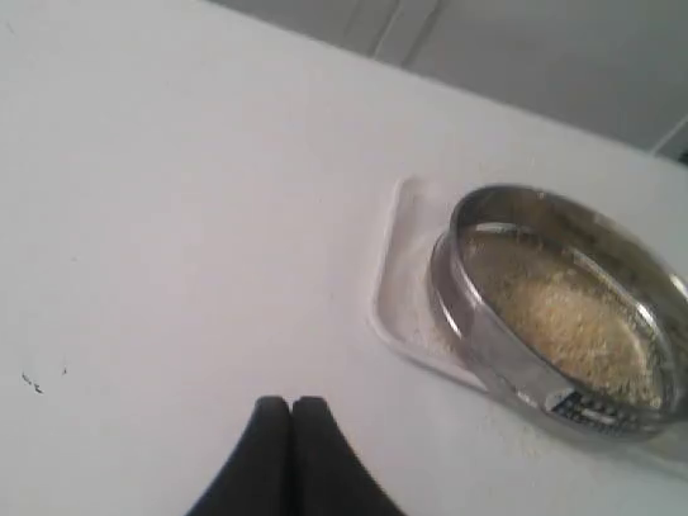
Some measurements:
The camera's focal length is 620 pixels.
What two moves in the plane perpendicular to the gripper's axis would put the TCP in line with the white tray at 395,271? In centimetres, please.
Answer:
Right 8.4 cm, down 8.7 cm
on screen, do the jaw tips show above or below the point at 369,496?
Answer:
Above
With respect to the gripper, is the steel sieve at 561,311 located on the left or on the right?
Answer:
Right
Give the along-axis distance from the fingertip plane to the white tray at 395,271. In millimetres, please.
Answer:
333 mm
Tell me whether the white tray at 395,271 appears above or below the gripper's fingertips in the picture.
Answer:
Above
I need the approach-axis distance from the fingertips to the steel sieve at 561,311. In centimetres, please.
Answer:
31.6 cm
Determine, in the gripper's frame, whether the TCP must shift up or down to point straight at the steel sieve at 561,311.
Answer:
Down
